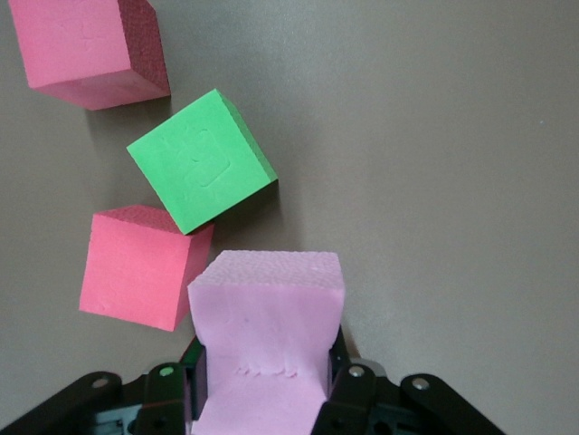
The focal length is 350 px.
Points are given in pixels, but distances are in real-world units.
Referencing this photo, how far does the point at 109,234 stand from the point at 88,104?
3.86 inches

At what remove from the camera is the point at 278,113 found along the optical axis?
9.94 inches

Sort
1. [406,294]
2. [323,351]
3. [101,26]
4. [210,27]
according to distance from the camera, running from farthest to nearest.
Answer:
[406,294] > [210,27] > [101,26] > [323,351]

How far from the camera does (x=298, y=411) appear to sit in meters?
0.14

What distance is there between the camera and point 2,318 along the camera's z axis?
27.7cm

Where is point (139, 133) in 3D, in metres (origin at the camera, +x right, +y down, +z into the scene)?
(-0.112, -0.064, 0.255)

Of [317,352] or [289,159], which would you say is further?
[289,159]

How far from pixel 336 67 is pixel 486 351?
0.811 ft

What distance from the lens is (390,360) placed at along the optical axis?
10.99 inches

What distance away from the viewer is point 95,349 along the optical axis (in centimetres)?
28.0

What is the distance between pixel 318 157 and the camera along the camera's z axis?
257mm

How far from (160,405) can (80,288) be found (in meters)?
0.22

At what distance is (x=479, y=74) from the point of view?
24.7 centimetres

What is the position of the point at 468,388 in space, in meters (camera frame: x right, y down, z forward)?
(0.143, 0.135, 0.282)

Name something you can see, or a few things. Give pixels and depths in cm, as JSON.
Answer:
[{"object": "green foam cube", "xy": [201, 160], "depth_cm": 19.8}, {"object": "soft pink foam cube", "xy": [268, 307], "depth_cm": 13.1}]

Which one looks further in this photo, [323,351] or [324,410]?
[323,351]

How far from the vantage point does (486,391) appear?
0.28 m
